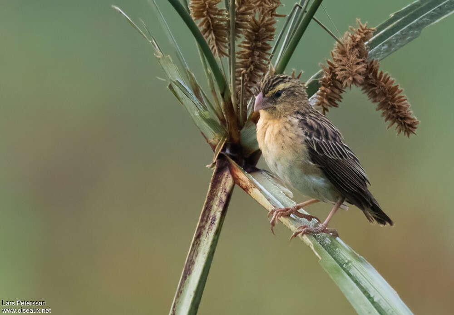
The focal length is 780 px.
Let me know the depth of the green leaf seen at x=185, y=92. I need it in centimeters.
45.1 centimeters
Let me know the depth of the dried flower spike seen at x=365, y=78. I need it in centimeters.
43.7 centimeters
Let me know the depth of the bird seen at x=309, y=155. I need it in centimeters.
50.0 centimeters
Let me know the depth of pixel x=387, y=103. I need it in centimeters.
43.6 centimeters
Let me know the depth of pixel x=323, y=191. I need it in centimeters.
50.0 centimeters
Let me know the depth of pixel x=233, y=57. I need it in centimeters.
43.7 centimeters
